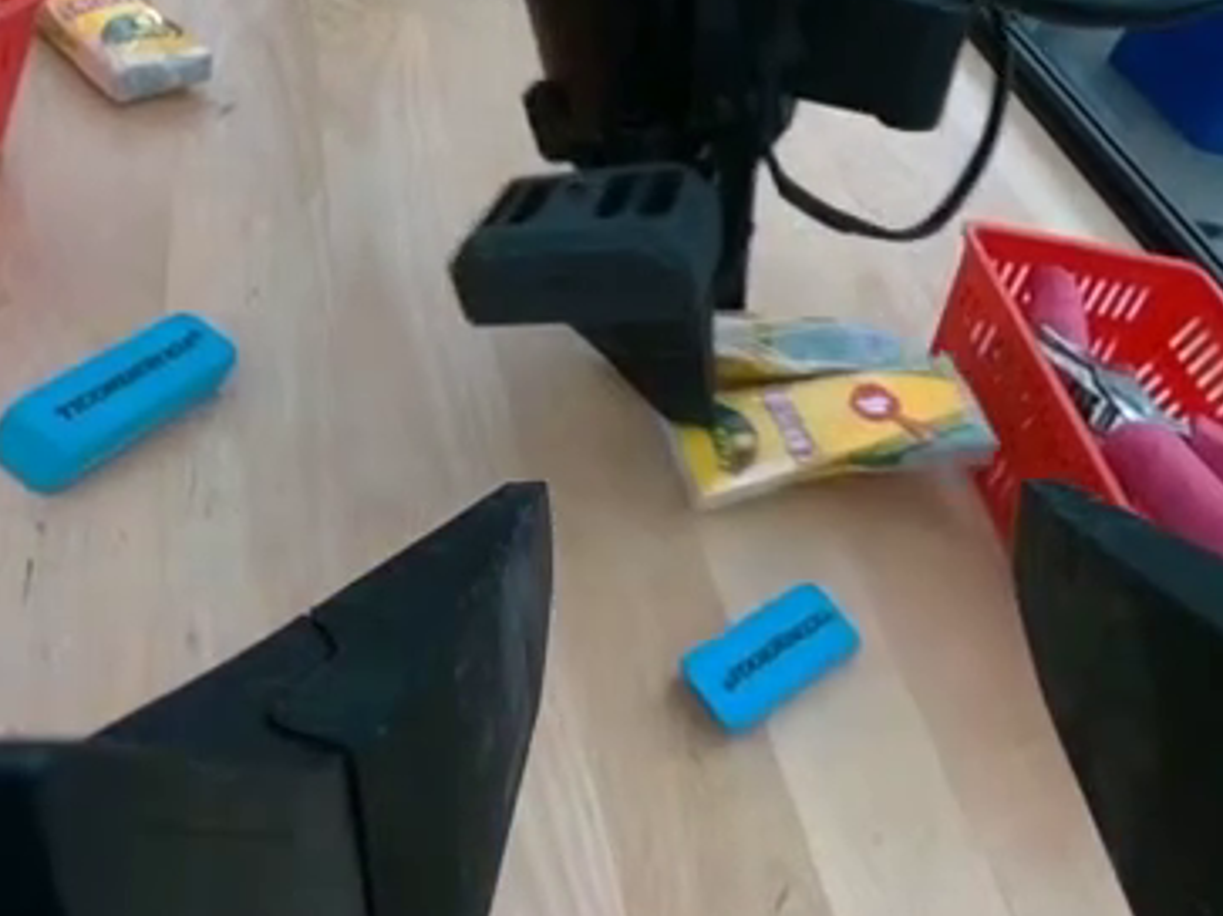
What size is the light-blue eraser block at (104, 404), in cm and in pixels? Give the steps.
Real size ≈ 5.8 cm
Edges: (4, 467), (218, 333)
Size in the image = √((218 - 4)² + (467 - 333)²) = 252 px
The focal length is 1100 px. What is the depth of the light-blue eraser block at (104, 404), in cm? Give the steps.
Depth = focal length · real size / size in the image = 1100 · 5.8 / 252 = 25.3 cm
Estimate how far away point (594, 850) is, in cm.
23.6
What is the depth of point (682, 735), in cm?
26.4
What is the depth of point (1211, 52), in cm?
308.1
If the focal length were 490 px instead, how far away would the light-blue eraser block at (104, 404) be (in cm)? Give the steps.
Depth = focal length · real size / size in the image = 490 · 5.8 / 252 = 11.3 cm
